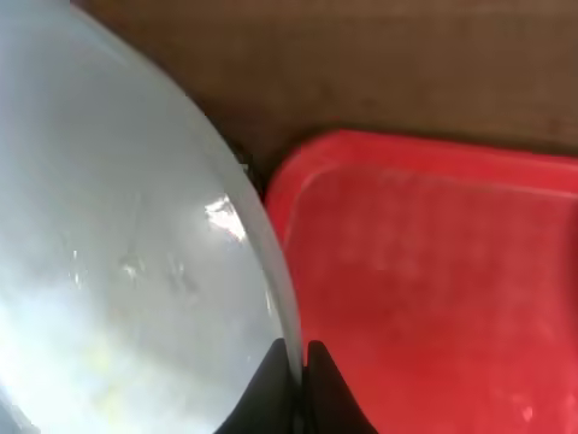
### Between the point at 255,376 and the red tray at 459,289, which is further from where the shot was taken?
red tray at 459,289

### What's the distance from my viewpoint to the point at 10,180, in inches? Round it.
5

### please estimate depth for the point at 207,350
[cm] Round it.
11

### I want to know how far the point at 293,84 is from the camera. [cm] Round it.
27

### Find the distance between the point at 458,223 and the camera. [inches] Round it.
9

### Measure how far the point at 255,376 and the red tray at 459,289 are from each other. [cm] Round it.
17

